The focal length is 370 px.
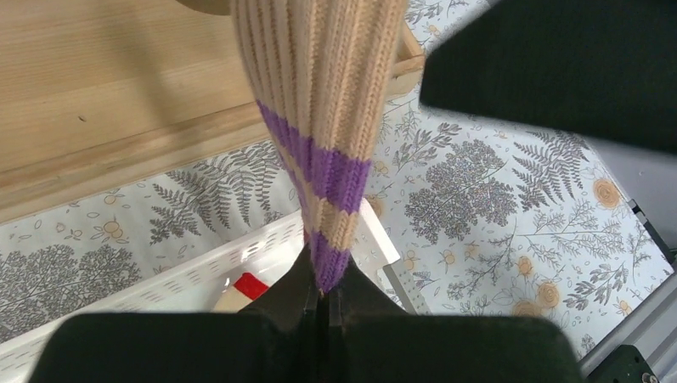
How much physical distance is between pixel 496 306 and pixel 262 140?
0.291 meters

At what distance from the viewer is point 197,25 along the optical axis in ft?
1.241

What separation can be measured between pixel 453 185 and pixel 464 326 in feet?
1.286

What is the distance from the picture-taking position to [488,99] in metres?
0.065

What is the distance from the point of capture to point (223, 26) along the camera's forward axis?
0.386 metres

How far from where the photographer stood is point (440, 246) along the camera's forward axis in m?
0.378

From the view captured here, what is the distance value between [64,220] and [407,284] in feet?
0.912

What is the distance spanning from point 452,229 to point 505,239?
0.219 ft

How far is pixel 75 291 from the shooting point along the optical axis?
0.276m

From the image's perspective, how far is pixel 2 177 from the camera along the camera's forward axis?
0.246 metres

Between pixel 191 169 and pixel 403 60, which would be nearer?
pixel 191 169

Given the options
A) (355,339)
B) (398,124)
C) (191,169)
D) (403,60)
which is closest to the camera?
(355,339)

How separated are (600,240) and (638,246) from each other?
60mm

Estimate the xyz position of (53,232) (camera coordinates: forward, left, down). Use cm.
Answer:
(28.6, 22.9, 3.3)

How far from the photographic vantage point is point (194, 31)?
374mm

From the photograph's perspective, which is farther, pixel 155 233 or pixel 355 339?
pixel 155 233

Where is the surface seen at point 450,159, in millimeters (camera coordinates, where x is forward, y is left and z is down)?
(419, -128, -37)

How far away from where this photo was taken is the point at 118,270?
0.289 m

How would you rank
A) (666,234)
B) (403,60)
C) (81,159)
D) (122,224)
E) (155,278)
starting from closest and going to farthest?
(155,278)
(81,159)
(122,224)
(403,60)
(666,234)

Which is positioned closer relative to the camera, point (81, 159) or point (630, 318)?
point (81, 159)

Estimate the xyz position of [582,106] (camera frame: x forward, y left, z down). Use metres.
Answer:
(0.059, -0.039, -0.014)

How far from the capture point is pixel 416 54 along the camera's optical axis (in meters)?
0.381

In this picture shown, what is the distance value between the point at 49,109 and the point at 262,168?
7.42 inches
